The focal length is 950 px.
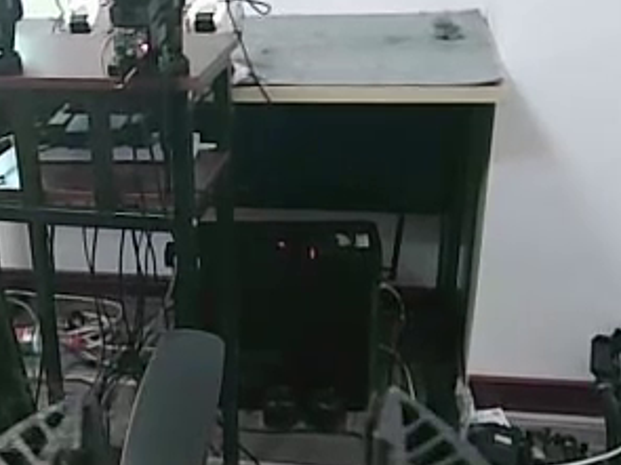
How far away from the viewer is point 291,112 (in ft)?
5.470

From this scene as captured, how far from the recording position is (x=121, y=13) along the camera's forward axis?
3.573ft

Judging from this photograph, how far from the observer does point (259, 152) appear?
5.592 feet

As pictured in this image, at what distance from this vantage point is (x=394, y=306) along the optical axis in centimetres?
190.0

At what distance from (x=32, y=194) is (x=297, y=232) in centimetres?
55.7

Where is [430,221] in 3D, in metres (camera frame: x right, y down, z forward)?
(0.223, -0.019, 1.847)

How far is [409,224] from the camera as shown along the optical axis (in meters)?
1.853

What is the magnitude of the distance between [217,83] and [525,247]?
2.391 feet

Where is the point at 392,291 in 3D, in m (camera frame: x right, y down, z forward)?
(0.158, 0.115, 1.896)

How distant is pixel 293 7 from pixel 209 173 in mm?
565

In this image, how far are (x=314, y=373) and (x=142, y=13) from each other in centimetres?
88.5

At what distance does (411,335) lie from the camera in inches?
76.86

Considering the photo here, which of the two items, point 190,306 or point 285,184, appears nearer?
point 190,306

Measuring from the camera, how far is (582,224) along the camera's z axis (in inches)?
69.81

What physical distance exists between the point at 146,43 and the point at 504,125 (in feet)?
2.665

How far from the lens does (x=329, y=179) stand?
1.732 m

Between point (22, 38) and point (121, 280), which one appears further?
point (121, 280)

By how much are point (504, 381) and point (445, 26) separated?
689mm

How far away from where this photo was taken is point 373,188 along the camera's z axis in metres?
1.741

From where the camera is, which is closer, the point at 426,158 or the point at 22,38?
the point at 22,38

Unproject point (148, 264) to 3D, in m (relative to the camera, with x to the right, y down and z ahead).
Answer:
(-0.311, 0.061, 1.813)
